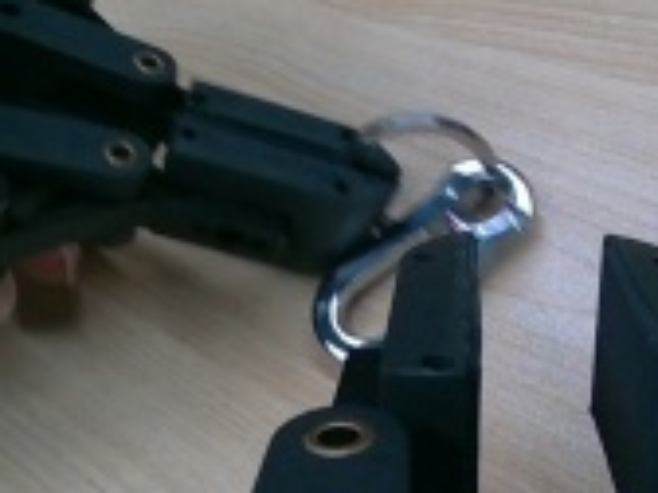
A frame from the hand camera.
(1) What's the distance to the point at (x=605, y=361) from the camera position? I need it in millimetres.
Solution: About 95 mm
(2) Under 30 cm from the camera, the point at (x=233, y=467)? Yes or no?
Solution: Yes
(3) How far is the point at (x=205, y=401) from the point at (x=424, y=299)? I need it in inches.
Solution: About 3.6 in
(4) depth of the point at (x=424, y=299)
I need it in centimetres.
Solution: About 8.5 cm
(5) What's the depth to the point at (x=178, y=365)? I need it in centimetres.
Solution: About 17.4 cm
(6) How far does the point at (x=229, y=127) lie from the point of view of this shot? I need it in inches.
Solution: About 6.1 in
